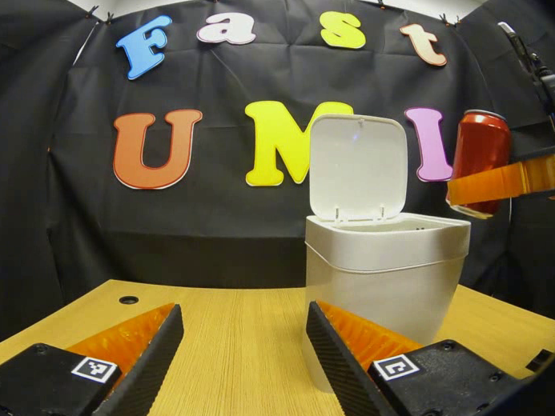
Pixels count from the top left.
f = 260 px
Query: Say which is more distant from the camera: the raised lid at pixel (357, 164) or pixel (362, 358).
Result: raised lid at pixel (357, 164)
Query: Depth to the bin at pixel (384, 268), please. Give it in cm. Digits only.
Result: 22.9
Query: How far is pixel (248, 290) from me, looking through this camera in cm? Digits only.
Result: 66.2
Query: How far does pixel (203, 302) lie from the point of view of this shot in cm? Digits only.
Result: 56.9
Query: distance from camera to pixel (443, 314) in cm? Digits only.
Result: 26.0
